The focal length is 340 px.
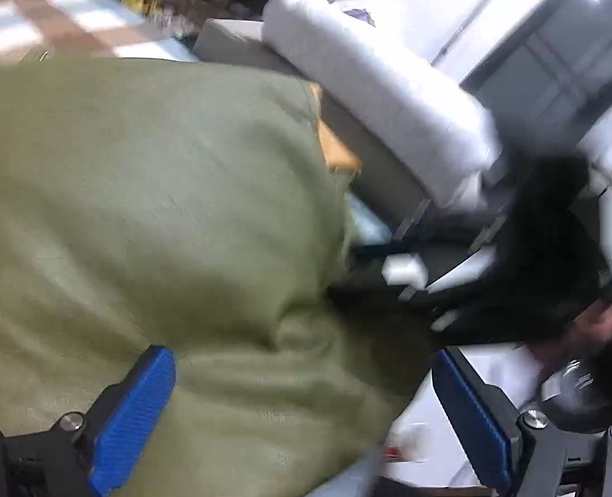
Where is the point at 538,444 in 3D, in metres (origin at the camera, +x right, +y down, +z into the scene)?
(0.058, 0.048, 0.061)

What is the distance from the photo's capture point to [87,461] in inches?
2.21

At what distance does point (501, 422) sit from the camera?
73 mm

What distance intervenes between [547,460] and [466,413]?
0.04 m

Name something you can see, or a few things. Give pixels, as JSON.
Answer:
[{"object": "white rolled cushion", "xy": [376, 85]}, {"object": "olive green jacket", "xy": [126, 235]}]

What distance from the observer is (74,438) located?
2.39 inches

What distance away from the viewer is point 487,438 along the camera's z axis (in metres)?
0.07

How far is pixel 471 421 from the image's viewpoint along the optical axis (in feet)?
0.28

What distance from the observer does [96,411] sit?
0.236 feet

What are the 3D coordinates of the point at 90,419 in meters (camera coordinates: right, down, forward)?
(-0.056, 0.044, 0.068)

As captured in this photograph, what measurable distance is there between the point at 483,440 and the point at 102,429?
0.332ft

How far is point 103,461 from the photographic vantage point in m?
0.06

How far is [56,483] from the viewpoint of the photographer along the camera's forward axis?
1.79 inches
